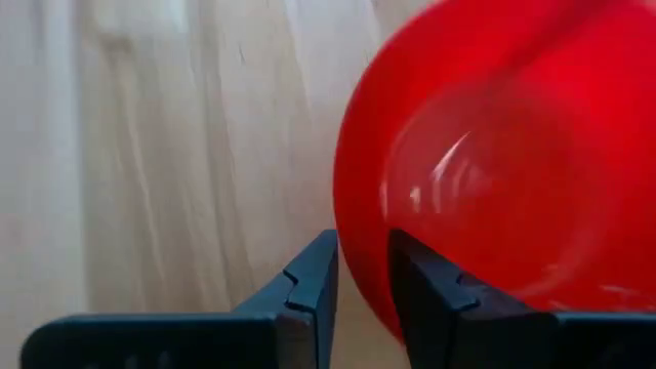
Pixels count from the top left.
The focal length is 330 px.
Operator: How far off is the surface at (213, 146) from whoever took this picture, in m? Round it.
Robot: 0.13
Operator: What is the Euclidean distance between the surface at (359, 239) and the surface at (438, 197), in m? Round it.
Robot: 0.04
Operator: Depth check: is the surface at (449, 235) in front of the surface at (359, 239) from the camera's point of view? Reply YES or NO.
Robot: NO
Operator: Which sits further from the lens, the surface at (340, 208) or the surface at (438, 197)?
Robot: surface at (438, 197)
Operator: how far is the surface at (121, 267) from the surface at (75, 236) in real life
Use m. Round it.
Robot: 0.02
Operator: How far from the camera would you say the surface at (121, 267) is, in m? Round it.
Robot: 0.11
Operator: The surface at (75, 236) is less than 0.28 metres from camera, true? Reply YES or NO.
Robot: YES
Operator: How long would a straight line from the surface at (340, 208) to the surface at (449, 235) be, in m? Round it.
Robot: 0.05
